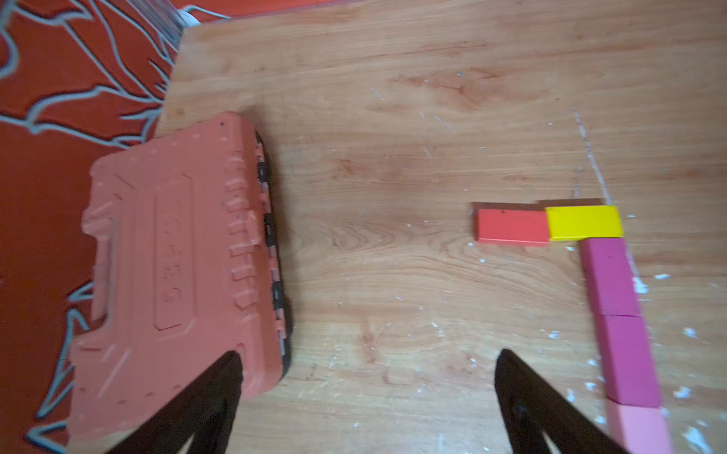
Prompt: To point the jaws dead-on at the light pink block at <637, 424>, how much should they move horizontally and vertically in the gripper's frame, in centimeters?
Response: Right by 20.4 centimeters, then down by 12.8 centimeters.

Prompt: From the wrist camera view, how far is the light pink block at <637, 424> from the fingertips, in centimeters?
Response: 24.5 centimeters.

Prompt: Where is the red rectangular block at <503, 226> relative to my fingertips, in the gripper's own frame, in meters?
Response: Right by 0.128 meters, then down by 0.024 meters, then forward by 0.148 meters.

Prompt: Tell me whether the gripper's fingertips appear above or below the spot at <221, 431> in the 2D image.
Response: Above.

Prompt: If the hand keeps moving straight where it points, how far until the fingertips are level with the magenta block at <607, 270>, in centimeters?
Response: 11.1 centimeters.

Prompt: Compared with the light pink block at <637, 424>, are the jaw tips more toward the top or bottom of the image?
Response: Top.

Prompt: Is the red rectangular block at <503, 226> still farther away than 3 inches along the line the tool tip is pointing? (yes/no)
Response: Yes.

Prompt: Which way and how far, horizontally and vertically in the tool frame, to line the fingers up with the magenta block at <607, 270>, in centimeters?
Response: Right by 20.3 centimeters, then down by 4.5 centimeters.

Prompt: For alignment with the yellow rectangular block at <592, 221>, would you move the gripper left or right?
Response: Right.

